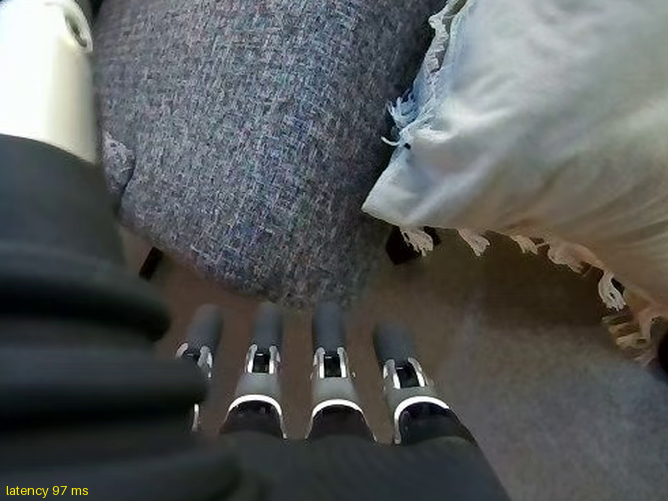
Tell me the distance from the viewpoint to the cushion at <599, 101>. Looks like 0.252 m.
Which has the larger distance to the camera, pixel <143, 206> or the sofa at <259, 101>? Pixel <143, 206> is the farther one.
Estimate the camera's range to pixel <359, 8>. Pixel <359, 8> sits about 0.274 m away.
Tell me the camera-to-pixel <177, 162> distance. 0.328 m, roughly.
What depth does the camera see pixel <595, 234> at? It's about 0.306 m away.
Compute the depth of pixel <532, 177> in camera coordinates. Looks like 0.265 m.
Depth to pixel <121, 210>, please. It's about 0.374 m away.
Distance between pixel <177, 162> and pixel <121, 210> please approx 0.090 m
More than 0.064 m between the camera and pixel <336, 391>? yep
